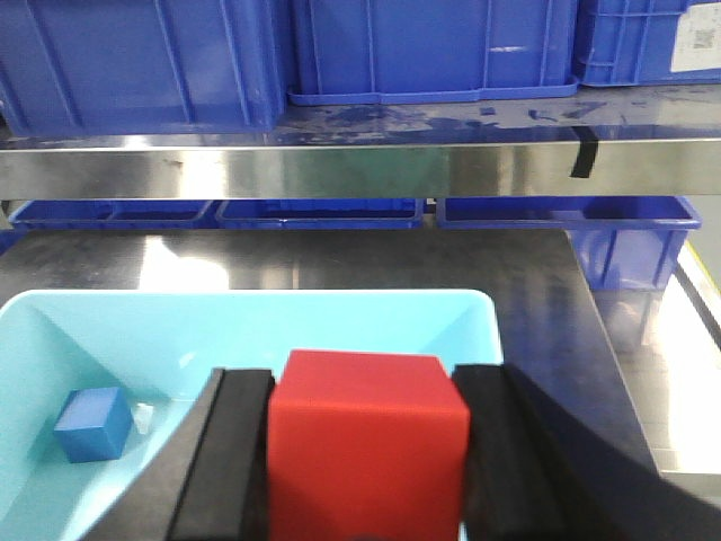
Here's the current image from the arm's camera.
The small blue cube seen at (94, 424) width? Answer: ~5cm
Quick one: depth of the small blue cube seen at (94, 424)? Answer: ~37cm
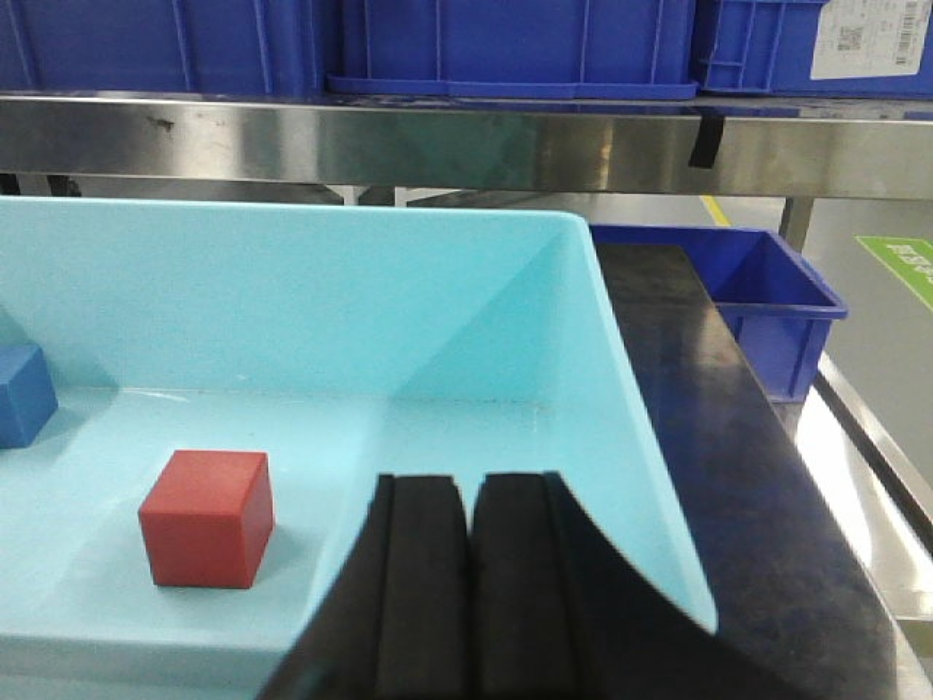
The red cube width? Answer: ~5cm
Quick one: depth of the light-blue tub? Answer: ~36cm
